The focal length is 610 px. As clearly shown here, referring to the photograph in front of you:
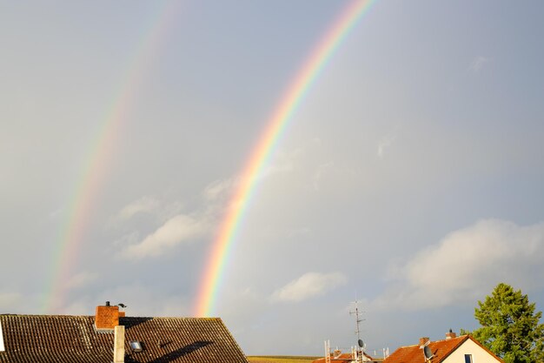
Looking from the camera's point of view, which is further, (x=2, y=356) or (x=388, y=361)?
(x=388, y=361)

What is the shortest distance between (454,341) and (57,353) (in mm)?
32068

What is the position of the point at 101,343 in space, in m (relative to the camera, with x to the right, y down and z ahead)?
(-11.10, 10.51, 39.62)

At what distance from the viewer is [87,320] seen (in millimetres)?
42219

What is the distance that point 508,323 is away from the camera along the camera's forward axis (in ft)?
190

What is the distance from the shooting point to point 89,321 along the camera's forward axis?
42.1 meters

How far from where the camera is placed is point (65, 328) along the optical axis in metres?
40.6

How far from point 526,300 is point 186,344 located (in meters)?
34.6

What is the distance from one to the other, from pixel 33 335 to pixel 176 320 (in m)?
10.1

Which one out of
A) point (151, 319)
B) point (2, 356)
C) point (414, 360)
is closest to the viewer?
point (2, 356)

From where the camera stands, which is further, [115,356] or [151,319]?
[151,319]

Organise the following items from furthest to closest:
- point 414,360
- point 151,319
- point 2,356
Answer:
point 414,360 → point 151,319 → point 2,356

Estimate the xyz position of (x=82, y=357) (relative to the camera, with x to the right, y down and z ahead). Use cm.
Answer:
(-1162, 1079, 3747)

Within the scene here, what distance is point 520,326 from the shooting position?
57406 millimetres

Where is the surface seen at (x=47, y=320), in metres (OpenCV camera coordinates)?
(-15.17, 9.39, 41.16)

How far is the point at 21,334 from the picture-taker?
3878 centimetres

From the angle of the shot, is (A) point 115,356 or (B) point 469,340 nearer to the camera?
(A) point 115,356

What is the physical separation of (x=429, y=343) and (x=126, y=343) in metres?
28.7

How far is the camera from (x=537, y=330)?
57656 mm

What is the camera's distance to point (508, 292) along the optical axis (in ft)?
191

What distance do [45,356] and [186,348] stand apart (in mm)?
8905

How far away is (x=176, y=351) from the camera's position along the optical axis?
4034 centimetres

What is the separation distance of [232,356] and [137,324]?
286 inches
